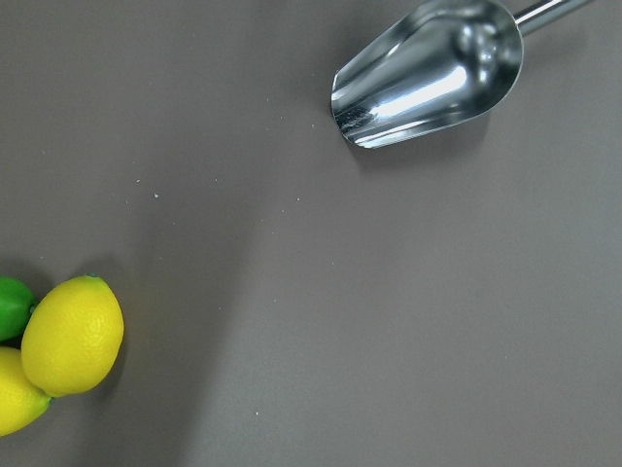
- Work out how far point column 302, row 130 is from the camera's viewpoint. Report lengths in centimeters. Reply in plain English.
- Point column 302, row 130 appears at a camera distance of 37.7 cm.
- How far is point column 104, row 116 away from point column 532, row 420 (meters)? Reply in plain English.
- A string stretched from point column 104, row 116 to point column 532, row 420 would measure 0.439 m.
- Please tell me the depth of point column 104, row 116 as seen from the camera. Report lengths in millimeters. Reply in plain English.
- Looking through the camera, point column 104, row 116 is about 375 mm away.
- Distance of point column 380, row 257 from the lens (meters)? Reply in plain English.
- Point column 380, row 257 is at a depth of 0.377 m.
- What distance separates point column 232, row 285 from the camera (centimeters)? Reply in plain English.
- From where the picture was taken, point column 232, row 285 is about 37.5 cm away.
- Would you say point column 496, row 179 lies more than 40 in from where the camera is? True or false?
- false
